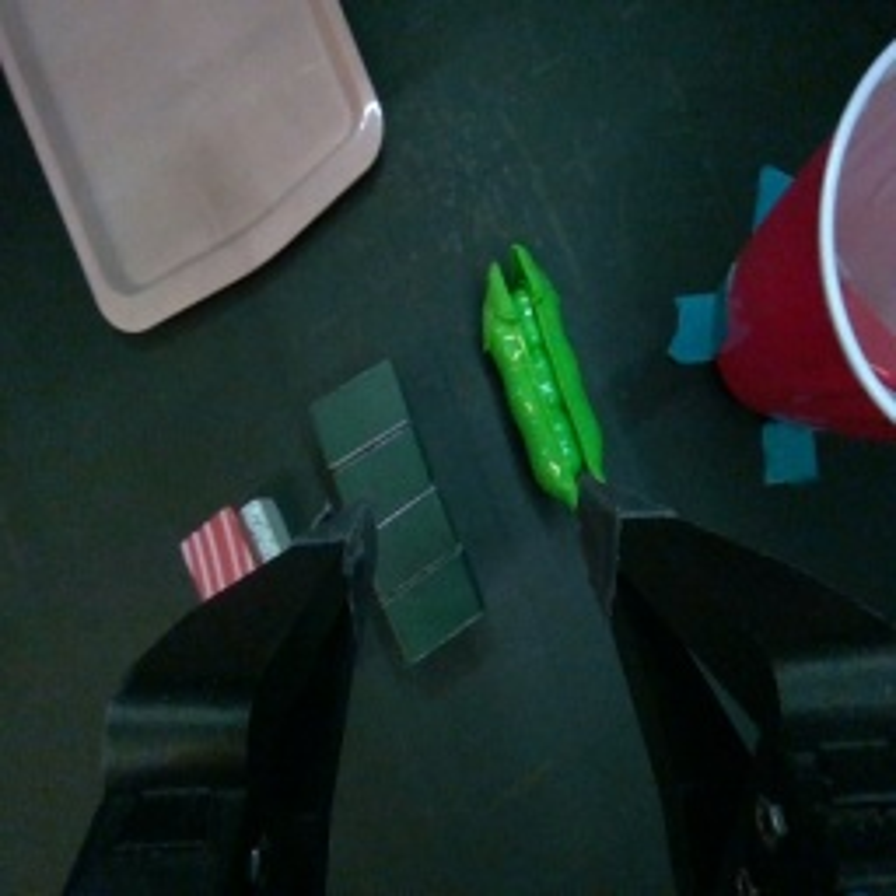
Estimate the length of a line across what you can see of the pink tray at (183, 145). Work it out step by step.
Real span ≈ 14.6 cm
Edges: (50, 175), (355, 52)
Apparent span = √((355 - 50)² + (175 - 52)²) = 329 px
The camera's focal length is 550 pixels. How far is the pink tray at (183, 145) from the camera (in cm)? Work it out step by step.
Distance = focal length × real span / apparent span = 550 × 14.6 / 329 = 24.4 cm
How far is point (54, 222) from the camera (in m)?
0.26
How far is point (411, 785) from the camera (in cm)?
23.6
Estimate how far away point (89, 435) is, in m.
0.25
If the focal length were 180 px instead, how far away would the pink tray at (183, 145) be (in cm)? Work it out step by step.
Distance = focal length × real span / apparent span = 180 × 14.6 / 329 = 8.0 cm
